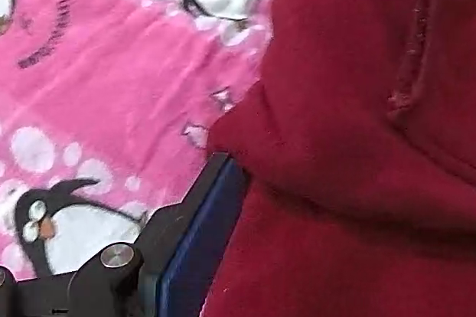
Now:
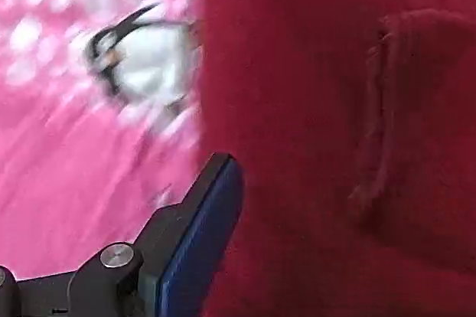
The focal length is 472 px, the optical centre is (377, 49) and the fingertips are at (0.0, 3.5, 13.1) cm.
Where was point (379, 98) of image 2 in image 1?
[420, 28]
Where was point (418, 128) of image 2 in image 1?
[447, 63]
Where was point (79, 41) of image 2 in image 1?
out of view
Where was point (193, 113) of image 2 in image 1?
[256, 30]
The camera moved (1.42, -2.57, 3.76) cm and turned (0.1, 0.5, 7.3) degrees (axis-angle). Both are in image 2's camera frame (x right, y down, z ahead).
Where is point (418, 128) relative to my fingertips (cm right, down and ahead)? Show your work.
In image 1: (447, 63)
Lens distortion: small
Corrected for the turn = (447, 63) rotated by (-0.1, -0.5, -7.3) degrees = (444, 55)
Disparity in y = 55 − 128 = -73 px
Pixels from centre = 55 − 49 = 6 px
Depth = (focal length × move down − pixels from centre × move ahead) ÷ disparity = (472 × (-2.57) − 6 × 3.76) ÷ (-73) = (-1213.04 − 22.56) ÷ (-73) = -1235.6 ÷ (-73) = 16.9 cm
Right of the camera = (x − centre x) × depth ÷ focal length = (418 − 377) × 16.9 ÷ 472 = 1.5 cm
Down from the camera = (y − centre y) × depth ÷ focal length = (128 − 49) × 16.9 ÷ 472 = 2.8 cm
Offset = (right, down, depth) − fingertips = (1.5, 2.8, 16.9) − (0.0, 3.5, 13.1) = (1.5, -0.7, 3.8) cm
Between the fingers? no
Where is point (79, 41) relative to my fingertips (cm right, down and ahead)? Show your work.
In image 1: out of view, so can't triangulate
Depth by eye ≈ 17.3 cm
Right of the camera ≈ -12.7 cm
Down from the camera ≈ -0.3 cm
Offset = (right, down, depth) − fingertips = (-12.7, -0.3, 17.3) − (0.0, 3.5, 13.1) = (-12.7, -3.8, 4.2) cm
Between the fingers? no
